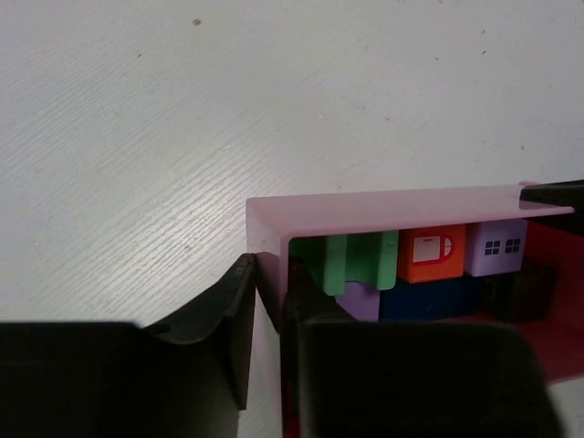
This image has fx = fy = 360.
Question: What's the spatial distance between point x=466, y=375 and point x=107, y=146 (centimeters)?
Answer: Approx. 29.0 cm.

Question: point x=526, y=250 or point x=466, y=375 nearer to camera
Answer: Point x=466, y=375.

Question: Say the depth of point x=323, y=17. (in centimeters)
Answer: Approx. 31.7 cm.

Question: Guess how far point x=513, y=173 is from the lens. (in centimeters)
Answer: Approx. 32.4 cm.

Question: From where this photo was taken, how far away is point x=110, y=118 (centimeters)?
Answer: Approx. 27.2 cm.

Question: What's the camera depth reading for point x=134, y=300 (centimeters)?
Answer: Approx. 25.5 cm.

Question: Between point x=110, y=118 and point x=526, y=250, what's the distance (centimeters)?
Answer: Approx. 29.3 cm.

